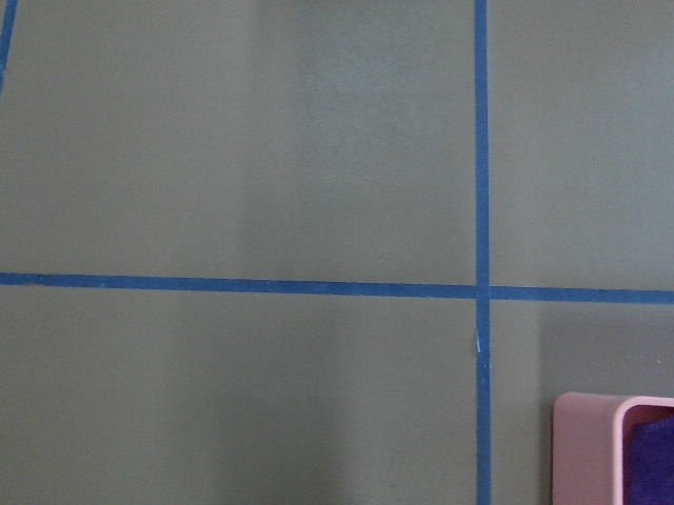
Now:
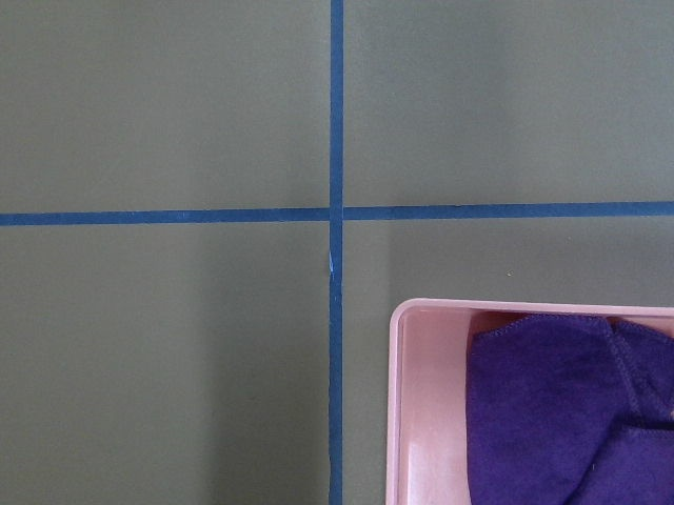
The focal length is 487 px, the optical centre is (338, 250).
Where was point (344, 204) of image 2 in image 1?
[491, 283]
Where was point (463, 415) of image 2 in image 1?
out of view
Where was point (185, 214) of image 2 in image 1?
[324, 285]
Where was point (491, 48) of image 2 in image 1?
[632, 139]
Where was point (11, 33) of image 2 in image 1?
[143, 91]
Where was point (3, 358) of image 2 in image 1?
[114, 434]
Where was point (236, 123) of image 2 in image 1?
[379, 196]
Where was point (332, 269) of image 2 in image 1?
[479, 350]
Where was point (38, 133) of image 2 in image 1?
[168, 194]
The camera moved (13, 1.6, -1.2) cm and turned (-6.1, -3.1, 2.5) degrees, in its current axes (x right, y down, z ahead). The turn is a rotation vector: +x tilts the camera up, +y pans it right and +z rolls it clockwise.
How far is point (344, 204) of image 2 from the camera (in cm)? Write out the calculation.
Same point in image 1: (491, 283)
Lens distortion: small
With the camera's turn undone = (491, 283) rotated by (6.1, 3.1, -2.5) degrees = (521, 224)
Shift in x = 521 − 344 = 177 px
Pixels from centre = 521 − 338 = 183 px
Depth = (focal length × move right − pixels from centre × move ahead) / shift = (487 × 13 − 183 × (-1.2)) / 177 = (6331 − (-219.6)) / 177 = 6550.6 / 177 = 37.0 cm
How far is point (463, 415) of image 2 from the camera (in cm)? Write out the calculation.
Same point in image 1: out of view, so can't triangulate
Depth ≈ 35.5 cm
